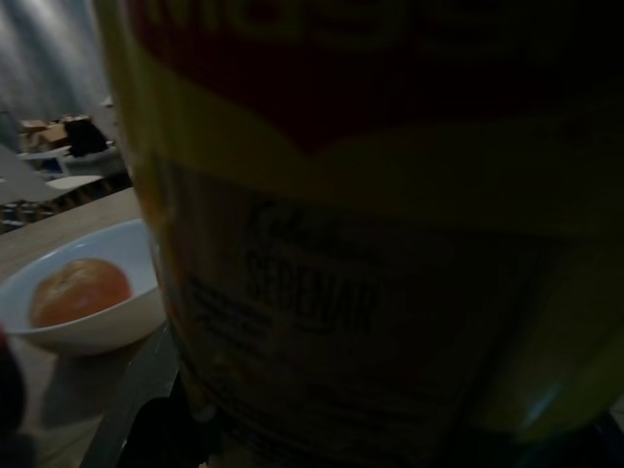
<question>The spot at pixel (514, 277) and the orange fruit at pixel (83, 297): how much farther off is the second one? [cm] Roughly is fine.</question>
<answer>Around 22cm</answer>
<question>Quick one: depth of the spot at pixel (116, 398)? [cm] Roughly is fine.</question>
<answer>Around 7cm</answer>
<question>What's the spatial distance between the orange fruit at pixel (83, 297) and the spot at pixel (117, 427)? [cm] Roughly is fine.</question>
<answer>Around 25cm</answer>
